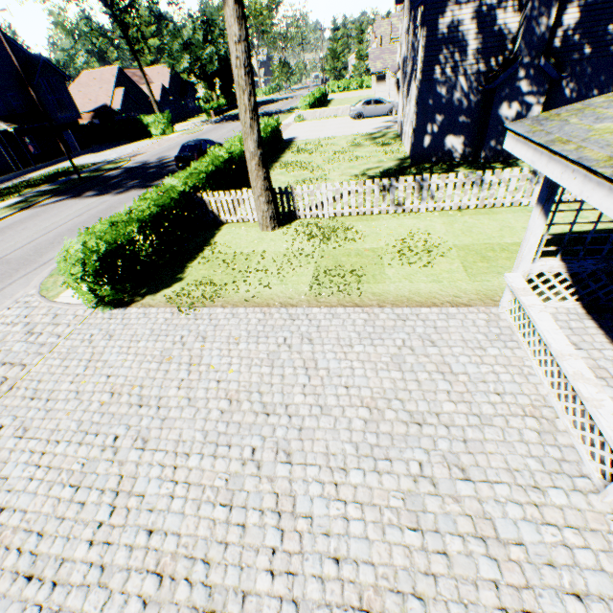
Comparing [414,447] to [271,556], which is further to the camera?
[414,447]

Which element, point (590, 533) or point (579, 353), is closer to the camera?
point (590, 533)

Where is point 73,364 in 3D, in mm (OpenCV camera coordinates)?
(-5285, 1313, 6945)

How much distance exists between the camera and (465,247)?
8875mm

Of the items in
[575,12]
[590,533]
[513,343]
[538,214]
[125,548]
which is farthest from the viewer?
[575,12]

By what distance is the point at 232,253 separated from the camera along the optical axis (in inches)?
409

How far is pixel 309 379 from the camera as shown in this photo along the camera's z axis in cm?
580

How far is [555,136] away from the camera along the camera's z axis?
162 inches

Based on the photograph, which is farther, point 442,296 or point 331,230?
point 331,230

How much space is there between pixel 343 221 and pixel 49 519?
1059cm

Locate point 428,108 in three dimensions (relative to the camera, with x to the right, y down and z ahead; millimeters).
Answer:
(5743, -9302, 14414)

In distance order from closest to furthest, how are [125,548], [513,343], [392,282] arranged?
1. [125,548]
2. [513,343]
3. [392,282]

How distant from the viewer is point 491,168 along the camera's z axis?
1405 centimetres

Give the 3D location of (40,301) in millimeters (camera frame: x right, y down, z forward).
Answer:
(-8076, -160, 9312)

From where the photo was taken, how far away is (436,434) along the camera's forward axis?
470 centimetres

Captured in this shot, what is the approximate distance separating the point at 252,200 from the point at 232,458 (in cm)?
951

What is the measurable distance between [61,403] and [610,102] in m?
10.6

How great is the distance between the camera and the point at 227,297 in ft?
27.3

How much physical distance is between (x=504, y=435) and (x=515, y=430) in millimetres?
206

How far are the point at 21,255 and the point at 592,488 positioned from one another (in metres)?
18.2

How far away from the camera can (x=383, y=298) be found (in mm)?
7480

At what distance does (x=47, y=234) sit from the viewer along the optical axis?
46.8ft

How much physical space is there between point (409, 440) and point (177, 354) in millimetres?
4989
